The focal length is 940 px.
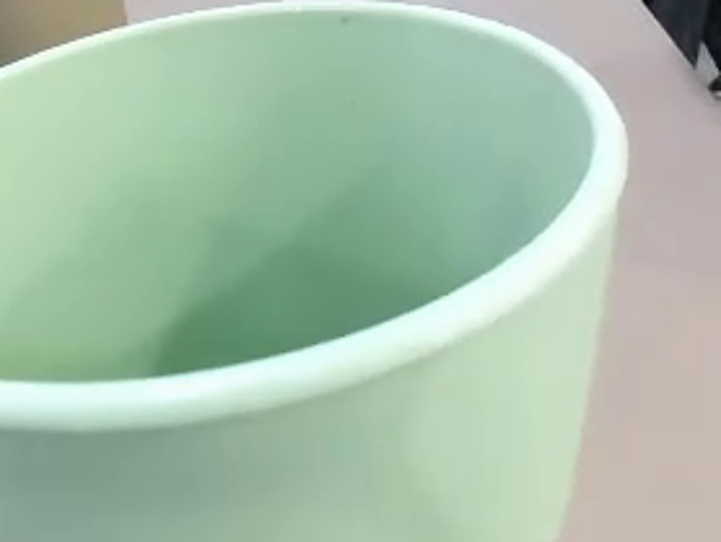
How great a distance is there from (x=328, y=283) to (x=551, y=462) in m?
0.069

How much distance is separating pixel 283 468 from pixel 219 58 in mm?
82

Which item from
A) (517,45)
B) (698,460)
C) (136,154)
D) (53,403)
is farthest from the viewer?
(698,460)

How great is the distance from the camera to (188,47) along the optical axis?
0.129m

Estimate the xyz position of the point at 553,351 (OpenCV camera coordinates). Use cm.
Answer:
(1.6, 0.6, 7.4)

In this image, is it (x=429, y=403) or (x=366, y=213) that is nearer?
(x=429, y=403)

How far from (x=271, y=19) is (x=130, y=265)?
43mm

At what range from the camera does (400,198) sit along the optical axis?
0.134m

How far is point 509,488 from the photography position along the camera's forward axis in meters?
0.078

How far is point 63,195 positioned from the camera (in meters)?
0.130

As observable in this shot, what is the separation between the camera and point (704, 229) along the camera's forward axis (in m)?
0.368

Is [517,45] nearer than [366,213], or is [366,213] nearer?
[517,45]

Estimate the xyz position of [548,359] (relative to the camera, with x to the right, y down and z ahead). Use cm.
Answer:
(1.5, 0.7, 7.4)

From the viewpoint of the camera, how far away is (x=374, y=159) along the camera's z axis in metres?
0.133

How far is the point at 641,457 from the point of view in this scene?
0.877ft

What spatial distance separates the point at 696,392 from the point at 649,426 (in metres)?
0.023

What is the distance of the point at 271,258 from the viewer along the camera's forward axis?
0.146 meters

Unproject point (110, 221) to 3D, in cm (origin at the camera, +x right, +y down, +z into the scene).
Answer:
(-3.7, -0.7, 13.6)

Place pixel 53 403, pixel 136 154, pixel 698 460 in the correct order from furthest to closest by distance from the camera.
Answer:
pixel 698 460, pixel 136 154, pixel 53 403

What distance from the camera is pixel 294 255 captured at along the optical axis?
0.477 feet

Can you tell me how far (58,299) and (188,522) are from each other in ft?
0.255

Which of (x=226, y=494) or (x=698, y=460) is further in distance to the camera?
(x=698, y=460)

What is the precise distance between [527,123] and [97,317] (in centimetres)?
7.1
